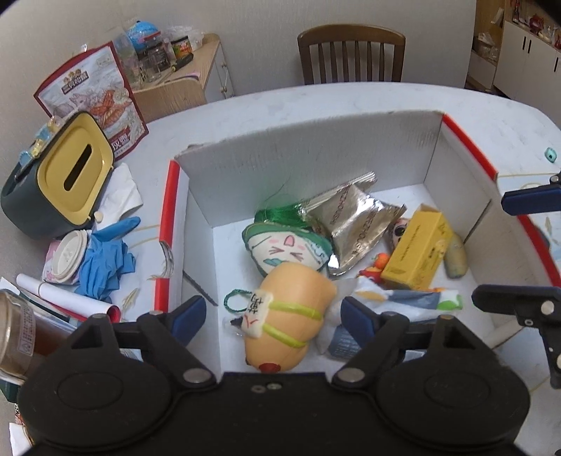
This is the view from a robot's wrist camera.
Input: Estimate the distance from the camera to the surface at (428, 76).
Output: Roughly 37.9 inches.
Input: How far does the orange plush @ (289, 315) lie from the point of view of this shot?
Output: Roughly 5.6 inches.
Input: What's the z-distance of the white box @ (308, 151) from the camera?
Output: Roughly 9.2 inches.
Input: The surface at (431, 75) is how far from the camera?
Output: Roughly 37.7 inches.
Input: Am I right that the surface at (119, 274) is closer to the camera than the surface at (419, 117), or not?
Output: Nope.
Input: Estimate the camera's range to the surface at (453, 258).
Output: Roughly 8.5 inches.
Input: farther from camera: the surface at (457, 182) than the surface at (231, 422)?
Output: Yep.
